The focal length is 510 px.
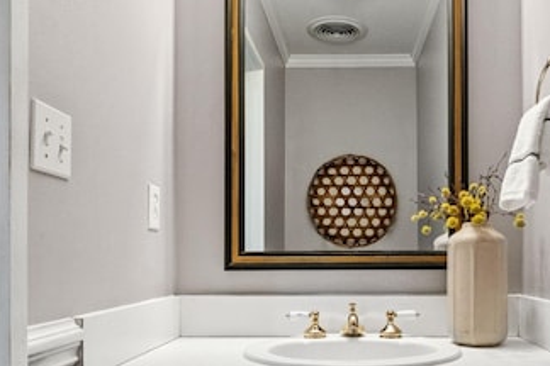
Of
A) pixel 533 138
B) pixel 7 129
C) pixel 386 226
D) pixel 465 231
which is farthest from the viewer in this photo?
pixel 386 226

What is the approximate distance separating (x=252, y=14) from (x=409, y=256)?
33.3 inches

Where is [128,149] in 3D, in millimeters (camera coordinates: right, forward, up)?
(-318, 1208, 65)

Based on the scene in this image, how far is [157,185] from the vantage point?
138 centimetres

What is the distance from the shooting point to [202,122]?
5.13ft

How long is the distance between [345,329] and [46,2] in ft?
3.14

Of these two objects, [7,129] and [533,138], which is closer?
[7,129]

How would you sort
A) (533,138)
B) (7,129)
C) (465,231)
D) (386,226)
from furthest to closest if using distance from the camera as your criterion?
(386,226)
(465,231)
(533,138)
(7,129)

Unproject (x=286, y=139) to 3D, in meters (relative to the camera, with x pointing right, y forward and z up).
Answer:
(0.04, 1.51, 0.12)

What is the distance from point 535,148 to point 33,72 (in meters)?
0.92

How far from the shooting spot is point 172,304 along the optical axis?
4.59 ft

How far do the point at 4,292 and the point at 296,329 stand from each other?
2.75 feet

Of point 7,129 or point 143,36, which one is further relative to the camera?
point 143,36

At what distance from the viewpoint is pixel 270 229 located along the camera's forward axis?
1490mm

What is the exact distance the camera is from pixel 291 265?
146 centimetres

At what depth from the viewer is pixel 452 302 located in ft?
4.03

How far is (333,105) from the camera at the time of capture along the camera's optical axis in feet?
4.91

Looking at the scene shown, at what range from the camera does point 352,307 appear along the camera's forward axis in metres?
1.34

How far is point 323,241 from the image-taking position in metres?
1.47

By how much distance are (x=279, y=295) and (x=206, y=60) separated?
2.36 ft

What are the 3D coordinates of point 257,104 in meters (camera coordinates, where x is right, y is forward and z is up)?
(-0.04, 1.54, 0.22)

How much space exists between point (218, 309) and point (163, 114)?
1.82ft

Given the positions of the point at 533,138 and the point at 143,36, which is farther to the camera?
the point at 143,36
